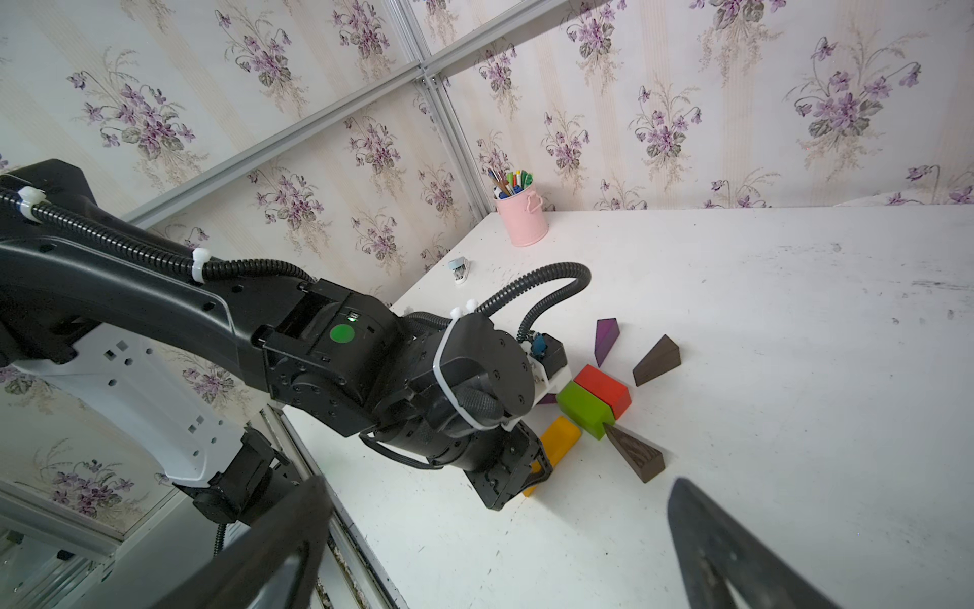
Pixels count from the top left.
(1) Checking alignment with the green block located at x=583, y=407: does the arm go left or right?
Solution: Right.
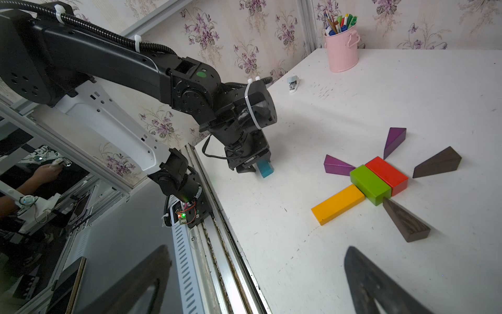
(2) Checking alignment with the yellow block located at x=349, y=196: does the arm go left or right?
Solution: Right.
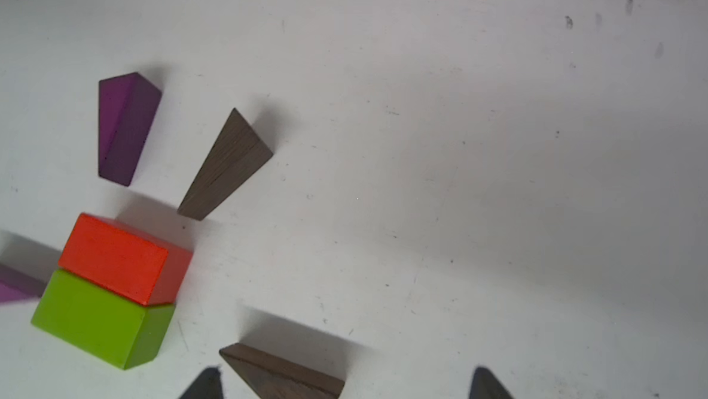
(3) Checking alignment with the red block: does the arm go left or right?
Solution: Left.
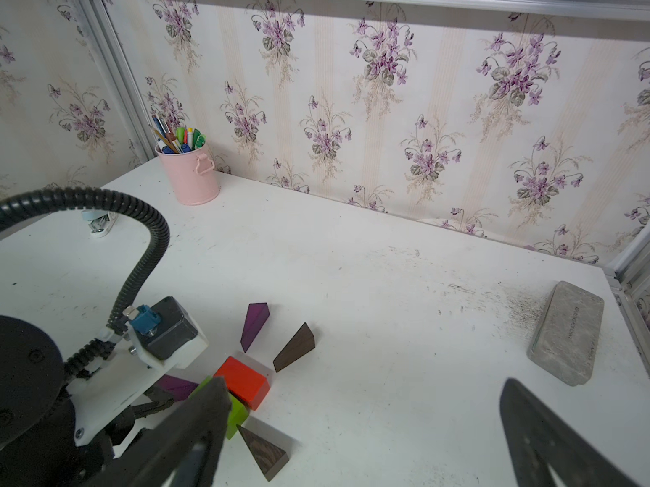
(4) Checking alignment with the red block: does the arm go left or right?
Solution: Left.
